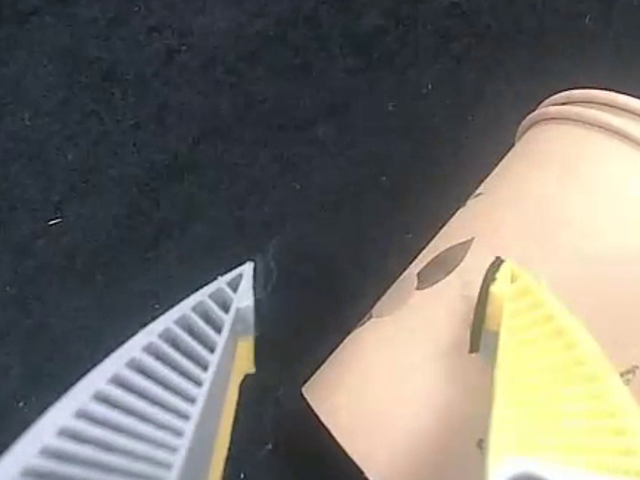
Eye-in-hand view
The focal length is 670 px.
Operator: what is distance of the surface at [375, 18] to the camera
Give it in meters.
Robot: 0.19 m
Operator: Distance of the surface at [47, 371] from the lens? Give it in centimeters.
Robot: 17 cm
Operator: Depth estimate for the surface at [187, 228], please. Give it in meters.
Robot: 0.17 m
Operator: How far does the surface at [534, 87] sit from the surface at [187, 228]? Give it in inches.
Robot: 4 in
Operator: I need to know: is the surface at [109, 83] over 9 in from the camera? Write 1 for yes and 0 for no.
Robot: 0
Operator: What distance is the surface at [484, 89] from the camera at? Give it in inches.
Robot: 8 in
